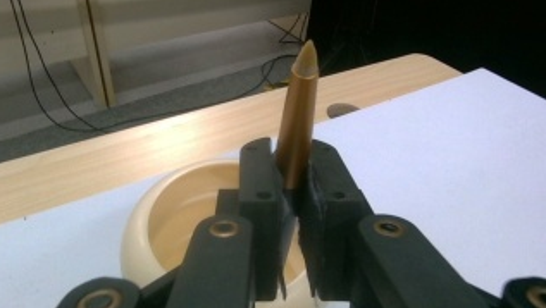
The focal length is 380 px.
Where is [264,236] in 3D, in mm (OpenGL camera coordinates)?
(-2, -17, -79)

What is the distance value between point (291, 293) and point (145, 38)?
1.437 metres

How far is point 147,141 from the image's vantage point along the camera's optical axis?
0.382m

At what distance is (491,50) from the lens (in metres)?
1.073

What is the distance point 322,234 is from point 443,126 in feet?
1.322

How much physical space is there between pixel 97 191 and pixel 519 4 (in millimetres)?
1099

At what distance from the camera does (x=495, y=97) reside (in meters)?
0.501

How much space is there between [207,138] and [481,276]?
0.894ft

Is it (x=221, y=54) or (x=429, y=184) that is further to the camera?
(x=221, y=54)

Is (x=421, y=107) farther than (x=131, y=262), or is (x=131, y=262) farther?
(x=421, y=107)

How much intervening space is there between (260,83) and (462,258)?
162.2 cm

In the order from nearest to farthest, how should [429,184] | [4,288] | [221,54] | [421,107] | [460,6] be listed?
1. [4,288]
2. [429,184]
3. [421,107]
4. [460,6]
5. [221,54]

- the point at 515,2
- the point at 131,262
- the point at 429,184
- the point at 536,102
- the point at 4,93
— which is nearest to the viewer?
the point at 131,262

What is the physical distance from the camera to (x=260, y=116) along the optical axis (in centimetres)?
44.2

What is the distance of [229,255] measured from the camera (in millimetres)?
64

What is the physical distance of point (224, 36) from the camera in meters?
1.830

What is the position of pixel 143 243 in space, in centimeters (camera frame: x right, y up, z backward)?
(-5.5, -3.8, -15.7)

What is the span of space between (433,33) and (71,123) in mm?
1356

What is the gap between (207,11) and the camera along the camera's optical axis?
151.1cm

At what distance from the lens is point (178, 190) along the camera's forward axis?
18.7cm

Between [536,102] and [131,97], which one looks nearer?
[536,102]

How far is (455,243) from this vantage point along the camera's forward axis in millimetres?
308

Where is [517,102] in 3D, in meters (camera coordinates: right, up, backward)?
(0.315, 0.067, -0.499)
